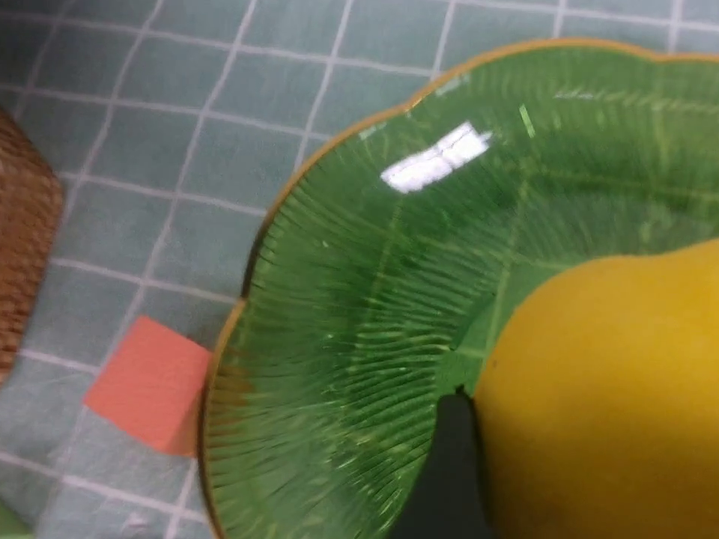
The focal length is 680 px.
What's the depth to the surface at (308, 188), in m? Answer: About 0.256 m.
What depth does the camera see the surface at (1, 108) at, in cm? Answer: About 34.9 cm.
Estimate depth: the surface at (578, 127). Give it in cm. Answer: About 26.2 cm.
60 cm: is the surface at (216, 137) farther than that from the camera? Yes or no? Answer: No.
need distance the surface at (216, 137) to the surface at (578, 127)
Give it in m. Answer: About 0.165 m.
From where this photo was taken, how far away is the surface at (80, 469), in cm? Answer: About 27.1 cm.
